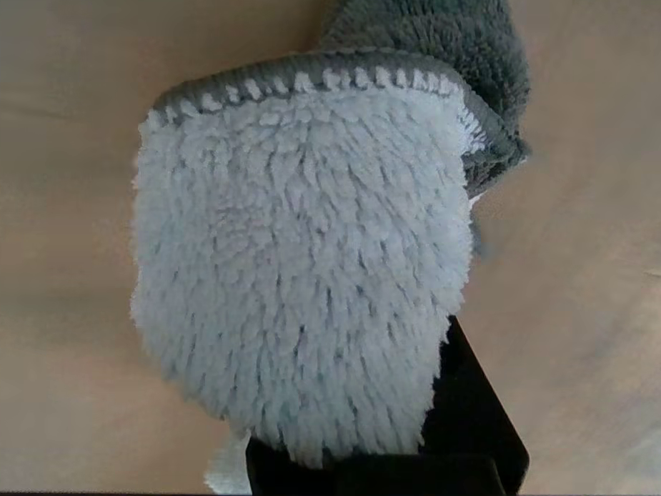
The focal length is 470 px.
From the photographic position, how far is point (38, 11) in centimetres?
11.5

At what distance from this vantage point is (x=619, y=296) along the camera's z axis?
24.7cm

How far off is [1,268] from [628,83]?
9.29 inches

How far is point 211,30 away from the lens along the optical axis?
0.427 ft

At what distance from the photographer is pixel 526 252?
21.2 cm

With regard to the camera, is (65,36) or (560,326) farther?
(560,326)

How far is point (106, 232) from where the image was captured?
0.491 ft

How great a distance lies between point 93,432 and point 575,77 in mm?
237

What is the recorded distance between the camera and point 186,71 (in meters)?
0.13

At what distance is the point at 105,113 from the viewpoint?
0.13 meters

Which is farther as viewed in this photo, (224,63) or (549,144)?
(549,144)

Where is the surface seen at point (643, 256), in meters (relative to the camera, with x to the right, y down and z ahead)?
(0.159, 0.005, 0.237)

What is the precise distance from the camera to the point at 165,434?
0.20 metres

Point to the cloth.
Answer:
[300,262]

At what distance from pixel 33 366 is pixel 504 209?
7.60 inches

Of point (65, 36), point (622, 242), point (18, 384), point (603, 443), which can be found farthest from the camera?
point (603, 443)

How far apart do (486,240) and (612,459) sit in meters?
0.24

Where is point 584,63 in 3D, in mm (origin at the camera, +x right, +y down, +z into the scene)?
(94, -68, 174)
